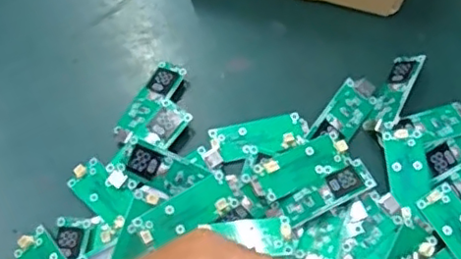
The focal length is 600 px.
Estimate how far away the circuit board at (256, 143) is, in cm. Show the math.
Opposite edges: (207, 151), (309, 129)
True size ≈ 5.3 cm
Apparent size = √((309 − 207)² + (151 − 129)²) = 104 px
Depth = focal length × true size ÷ apparent size = 600 × 5.3 ÷ 104 = 30.6 cm
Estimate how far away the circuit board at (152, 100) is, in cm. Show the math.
Opposite edges: (176, 66), (121, 143)
True size ≈ 5.0 cm
Apparent size = √((176 − 121)² + (143 − 66)²) = 95 px
Depth = focal length × true size ÷ apparent size = 600 × 5.0 ÷ 95 = 31.6 cm
